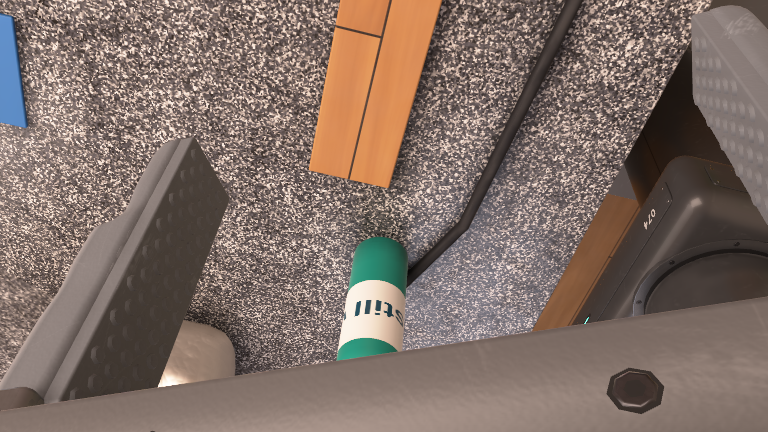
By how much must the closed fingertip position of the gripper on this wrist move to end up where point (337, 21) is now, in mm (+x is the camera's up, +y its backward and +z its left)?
(158, -471, 54)

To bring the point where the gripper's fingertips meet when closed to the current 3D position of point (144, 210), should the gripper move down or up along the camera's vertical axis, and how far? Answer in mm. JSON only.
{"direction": "down", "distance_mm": 21}

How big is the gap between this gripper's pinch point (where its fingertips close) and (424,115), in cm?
54.8

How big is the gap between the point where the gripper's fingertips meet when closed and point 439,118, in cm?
55.0

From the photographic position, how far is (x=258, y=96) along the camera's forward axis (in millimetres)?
695

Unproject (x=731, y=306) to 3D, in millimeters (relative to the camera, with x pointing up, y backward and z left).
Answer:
(-9, -64, -33)

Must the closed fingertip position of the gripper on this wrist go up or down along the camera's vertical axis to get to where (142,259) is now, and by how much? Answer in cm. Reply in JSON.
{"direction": "down", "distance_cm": 3.1}

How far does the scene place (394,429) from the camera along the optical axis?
0.212ft

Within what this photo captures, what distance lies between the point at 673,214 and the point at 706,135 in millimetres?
238

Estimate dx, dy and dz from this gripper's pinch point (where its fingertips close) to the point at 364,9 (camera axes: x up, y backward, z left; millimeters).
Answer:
(166, -461, 29)

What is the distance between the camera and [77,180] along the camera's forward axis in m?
0.782

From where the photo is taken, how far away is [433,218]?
0.777 m

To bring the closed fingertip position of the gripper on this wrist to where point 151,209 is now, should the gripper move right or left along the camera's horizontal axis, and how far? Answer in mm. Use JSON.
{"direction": "left", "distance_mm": 59}

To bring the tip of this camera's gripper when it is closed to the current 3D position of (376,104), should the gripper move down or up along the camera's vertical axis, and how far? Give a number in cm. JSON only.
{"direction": "up", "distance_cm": 9.0}

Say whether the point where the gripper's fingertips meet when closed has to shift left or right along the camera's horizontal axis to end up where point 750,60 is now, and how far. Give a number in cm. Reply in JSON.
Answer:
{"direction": "right", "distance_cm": 5.2}

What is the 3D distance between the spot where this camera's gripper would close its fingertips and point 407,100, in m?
0.524

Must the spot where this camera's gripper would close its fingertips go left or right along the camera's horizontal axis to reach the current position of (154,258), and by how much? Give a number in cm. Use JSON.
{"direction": "left", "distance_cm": 5.7}

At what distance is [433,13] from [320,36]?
11.3 centimetres

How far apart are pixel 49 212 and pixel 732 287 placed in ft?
2.494

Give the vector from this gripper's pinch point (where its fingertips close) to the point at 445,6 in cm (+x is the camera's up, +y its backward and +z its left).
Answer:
(17.1, -46.8, -4.6)
